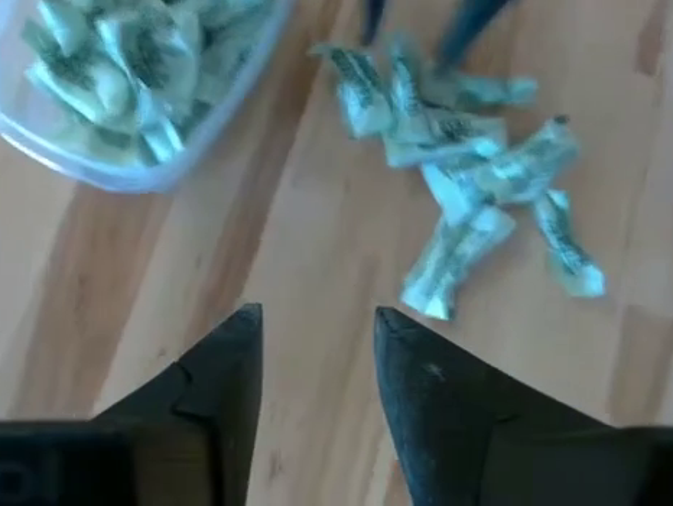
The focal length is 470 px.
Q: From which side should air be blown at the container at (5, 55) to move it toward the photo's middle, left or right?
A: left
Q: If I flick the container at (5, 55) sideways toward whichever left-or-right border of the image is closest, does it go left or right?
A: left
